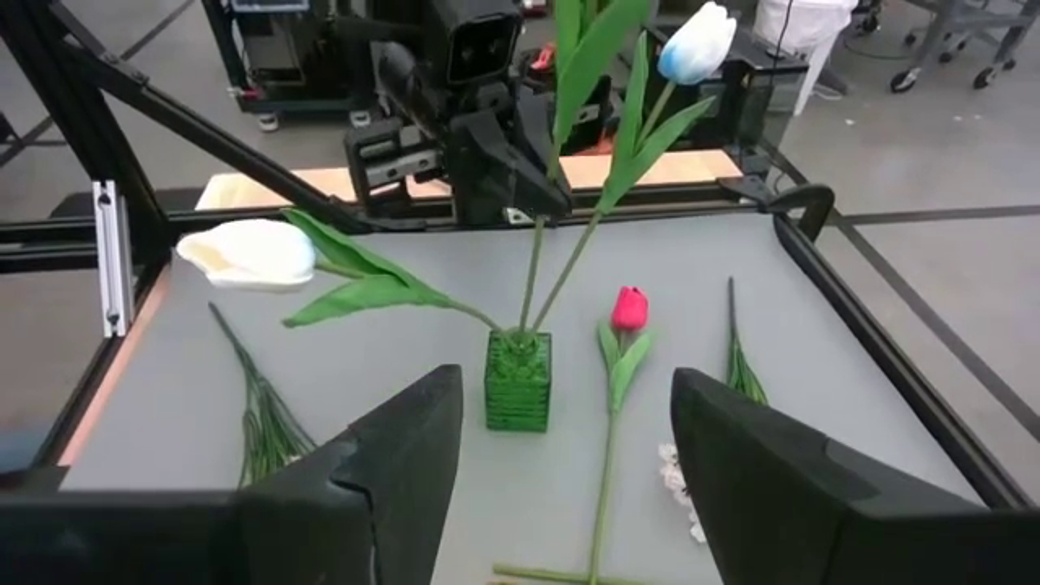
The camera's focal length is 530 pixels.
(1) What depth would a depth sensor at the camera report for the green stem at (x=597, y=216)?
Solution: 34.4cm
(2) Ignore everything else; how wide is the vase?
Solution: 4.9cm
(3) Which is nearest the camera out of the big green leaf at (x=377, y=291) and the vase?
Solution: the big green leaf
